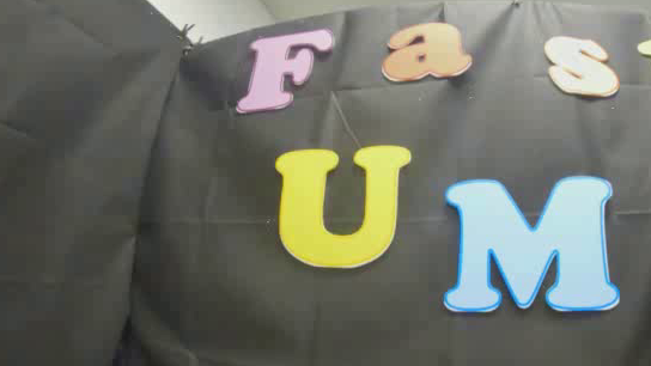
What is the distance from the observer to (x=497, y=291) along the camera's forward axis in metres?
0.564

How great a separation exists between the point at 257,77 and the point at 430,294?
26.90 inches

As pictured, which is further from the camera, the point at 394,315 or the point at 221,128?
the point at 221,128

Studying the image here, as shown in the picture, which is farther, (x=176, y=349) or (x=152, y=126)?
(x=152, y=126)

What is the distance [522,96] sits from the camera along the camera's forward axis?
684 millimetres

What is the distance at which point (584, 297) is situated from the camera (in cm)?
51.5

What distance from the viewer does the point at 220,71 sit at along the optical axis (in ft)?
3.079

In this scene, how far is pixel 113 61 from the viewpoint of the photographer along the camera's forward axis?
83.9 centimetres

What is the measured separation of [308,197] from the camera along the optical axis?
73.1cm

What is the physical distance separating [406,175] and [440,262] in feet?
0.638

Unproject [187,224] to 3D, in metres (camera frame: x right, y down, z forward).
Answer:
(-0.305, 0.091, 0.800)

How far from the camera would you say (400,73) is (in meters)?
0.789

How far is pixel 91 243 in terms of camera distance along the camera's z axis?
756 millimetres

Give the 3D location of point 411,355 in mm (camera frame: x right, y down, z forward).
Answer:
(140, 326, 567)

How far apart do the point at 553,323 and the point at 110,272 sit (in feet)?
3.092

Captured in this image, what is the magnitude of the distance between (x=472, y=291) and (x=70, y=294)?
0.820 m

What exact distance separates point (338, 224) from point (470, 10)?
2.211 feet

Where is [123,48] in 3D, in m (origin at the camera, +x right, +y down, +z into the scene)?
(-0.540, -0.432, 0.869)

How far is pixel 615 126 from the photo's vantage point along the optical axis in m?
0.600

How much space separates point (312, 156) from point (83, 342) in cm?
69.5

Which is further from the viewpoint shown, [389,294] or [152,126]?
[152,126]
